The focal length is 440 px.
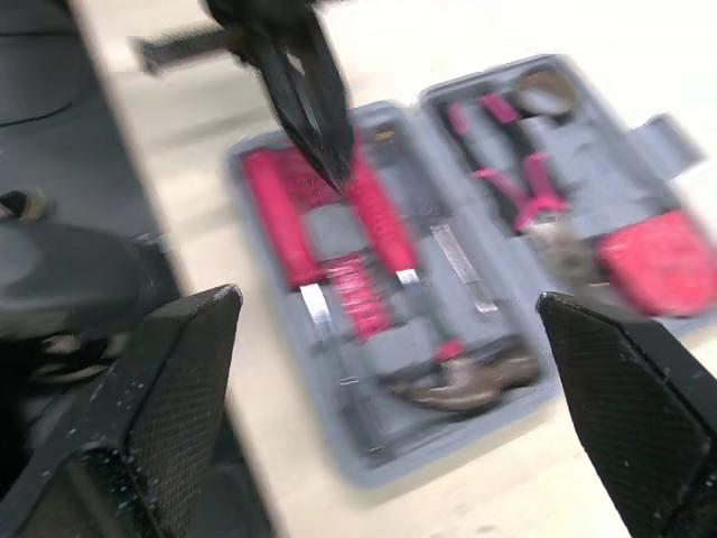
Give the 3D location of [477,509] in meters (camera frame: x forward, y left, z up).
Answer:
(0.205, -0.056, -0.111)

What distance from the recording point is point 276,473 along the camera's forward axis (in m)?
0.208

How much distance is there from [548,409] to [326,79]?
0.194 m

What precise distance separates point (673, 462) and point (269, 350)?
0.195 meters

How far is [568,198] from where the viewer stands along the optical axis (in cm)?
26.2

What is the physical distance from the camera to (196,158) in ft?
0.918

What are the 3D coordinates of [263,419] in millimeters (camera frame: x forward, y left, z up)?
(218, 48, -73)

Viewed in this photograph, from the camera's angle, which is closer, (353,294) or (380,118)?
(353,294)

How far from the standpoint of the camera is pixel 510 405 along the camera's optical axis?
0.211 m

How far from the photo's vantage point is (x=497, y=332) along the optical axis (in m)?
0.229

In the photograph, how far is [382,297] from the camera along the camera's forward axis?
0.767ft

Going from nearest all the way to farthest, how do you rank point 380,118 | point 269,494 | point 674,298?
point 269,494 < point 674,298 < point 380,118

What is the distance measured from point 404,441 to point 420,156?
16.0 centimetres

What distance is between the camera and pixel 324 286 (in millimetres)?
234

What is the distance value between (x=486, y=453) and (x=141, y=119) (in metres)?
0.293

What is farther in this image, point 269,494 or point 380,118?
point 380,118

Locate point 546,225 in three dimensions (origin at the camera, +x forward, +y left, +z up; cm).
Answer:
(25.0, -10.7, 2.7)

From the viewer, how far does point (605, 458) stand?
0.078 meters

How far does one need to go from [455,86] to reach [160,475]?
0.284 meters

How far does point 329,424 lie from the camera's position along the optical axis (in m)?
0.204

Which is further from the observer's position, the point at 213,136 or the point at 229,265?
the point at 213,136

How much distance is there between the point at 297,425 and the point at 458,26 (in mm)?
305

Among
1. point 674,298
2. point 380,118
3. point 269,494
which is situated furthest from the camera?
point 380,118
